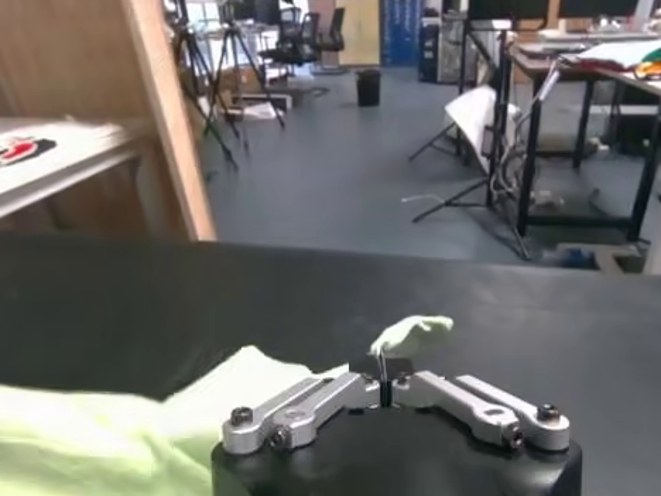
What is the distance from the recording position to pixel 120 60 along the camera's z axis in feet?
4.31

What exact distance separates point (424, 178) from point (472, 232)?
2.596 ft

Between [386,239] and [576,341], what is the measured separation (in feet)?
6.15

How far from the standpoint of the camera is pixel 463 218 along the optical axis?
7.628 feet

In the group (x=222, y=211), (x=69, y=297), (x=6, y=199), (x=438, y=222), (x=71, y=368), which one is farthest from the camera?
(x=222, y=211)

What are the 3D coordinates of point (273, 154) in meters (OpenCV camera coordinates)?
(-0.430, -0.709, 3.588)

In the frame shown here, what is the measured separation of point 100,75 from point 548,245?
5.911 feet

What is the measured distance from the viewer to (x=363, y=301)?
15.60 inches

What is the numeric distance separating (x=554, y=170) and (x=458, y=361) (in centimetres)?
290.7

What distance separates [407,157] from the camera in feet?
10.80

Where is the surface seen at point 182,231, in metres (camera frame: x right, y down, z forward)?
(-0.376, -0.043, 1.215)

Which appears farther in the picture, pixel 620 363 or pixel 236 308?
pixel 236 308

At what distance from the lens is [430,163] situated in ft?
10.37

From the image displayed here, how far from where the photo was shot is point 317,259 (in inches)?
18.23

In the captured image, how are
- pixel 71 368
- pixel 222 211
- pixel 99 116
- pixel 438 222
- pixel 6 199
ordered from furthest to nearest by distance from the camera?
pixel 222 211 > pixel 438 222 > pixel 99 116 > pixel 6 199 > pixel 71 368

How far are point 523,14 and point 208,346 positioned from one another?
181.7cm

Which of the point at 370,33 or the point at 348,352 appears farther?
the point at 370,33

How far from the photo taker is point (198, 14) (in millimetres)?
4747

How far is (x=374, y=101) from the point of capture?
4.94 m

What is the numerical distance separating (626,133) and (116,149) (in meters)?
3.35

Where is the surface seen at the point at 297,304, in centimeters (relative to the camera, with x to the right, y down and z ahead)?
(-2.8, 4.8, 40.1)

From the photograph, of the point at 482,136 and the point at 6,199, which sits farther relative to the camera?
the point at 482,136

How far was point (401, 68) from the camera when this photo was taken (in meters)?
6.94
